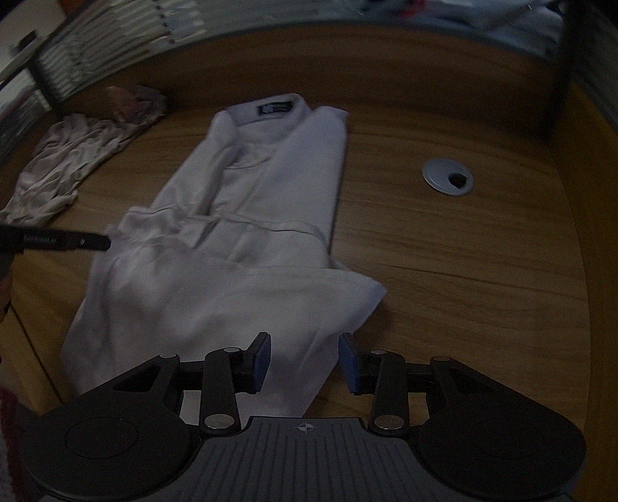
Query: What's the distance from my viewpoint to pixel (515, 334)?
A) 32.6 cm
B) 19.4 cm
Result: B
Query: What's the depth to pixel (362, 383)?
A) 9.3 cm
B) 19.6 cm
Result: A
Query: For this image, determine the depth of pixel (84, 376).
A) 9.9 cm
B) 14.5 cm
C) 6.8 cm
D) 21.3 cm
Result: D
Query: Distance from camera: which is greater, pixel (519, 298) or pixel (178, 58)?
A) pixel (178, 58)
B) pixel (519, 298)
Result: A
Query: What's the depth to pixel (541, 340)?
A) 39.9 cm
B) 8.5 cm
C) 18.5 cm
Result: C
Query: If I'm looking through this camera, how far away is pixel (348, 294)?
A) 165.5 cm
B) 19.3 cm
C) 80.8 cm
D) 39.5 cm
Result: B
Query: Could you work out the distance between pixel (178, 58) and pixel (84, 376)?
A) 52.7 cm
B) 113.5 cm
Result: A
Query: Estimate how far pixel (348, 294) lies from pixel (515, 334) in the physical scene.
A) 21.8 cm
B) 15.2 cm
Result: B
